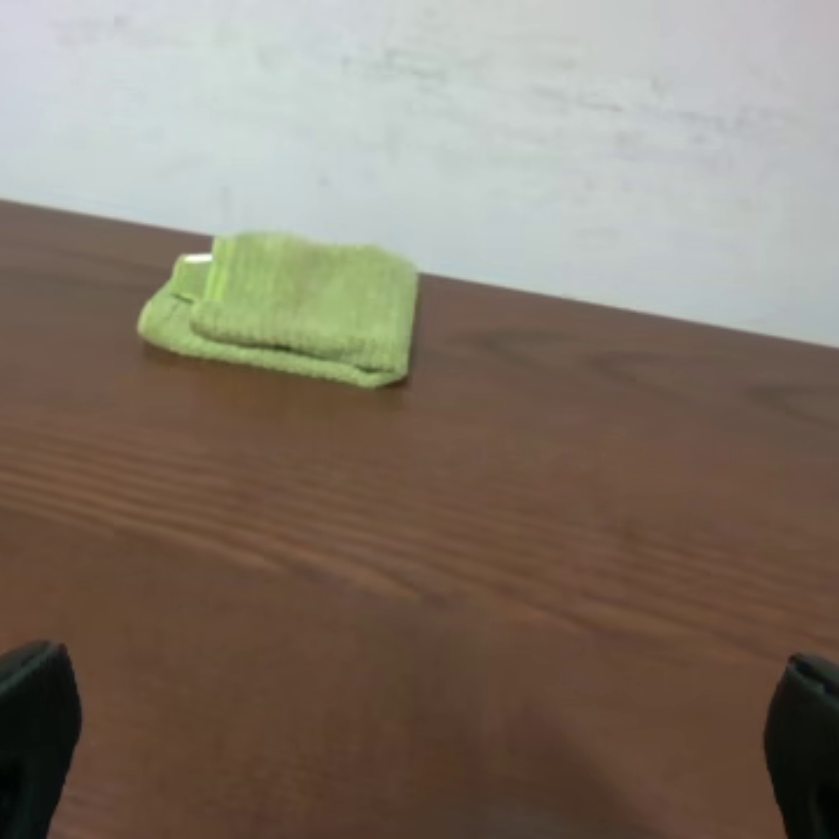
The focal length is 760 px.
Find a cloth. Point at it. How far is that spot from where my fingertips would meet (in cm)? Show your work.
Where the fingertips would meet: pixel (411, 688), depth ≈ 9.5 cm
Cloth: pixel (297, 304), depth ≈ 48.3 cm
Forward = object depth - fingertip depth = 48.3 - 9.5 = 38.8 cm
Right of the fingertips ≈ -7.7 cm
Down from the fingertips ≈ -10.7 cm
Distance = sqrt(forward^2 + right^2 + down^2) = sqrt(38.8^2 + (-7.7)^2 + (-10.7)^2) = 41.0 cm
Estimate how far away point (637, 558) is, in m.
0.364
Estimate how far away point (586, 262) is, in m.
0.614
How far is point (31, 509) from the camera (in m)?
0.344
